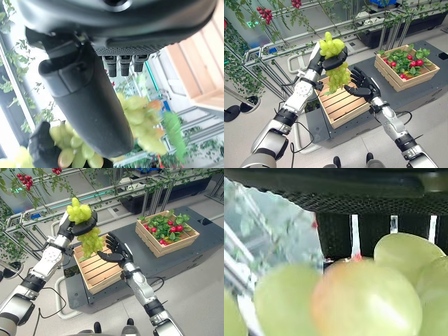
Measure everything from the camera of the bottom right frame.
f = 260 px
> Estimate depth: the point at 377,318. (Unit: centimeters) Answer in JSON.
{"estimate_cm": 6.8}
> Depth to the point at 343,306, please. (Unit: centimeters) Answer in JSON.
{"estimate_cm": 7.4}
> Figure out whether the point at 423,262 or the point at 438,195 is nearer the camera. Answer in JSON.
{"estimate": "point at 438,195"}
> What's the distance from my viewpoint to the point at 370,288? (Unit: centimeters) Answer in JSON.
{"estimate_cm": 6.9}
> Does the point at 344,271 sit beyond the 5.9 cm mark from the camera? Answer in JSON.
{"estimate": true}
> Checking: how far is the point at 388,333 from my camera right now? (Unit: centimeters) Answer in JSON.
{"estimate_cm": 6.5}
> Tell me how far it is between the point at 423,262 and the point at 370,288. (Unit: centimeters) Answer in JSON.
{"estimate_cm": 4.2}
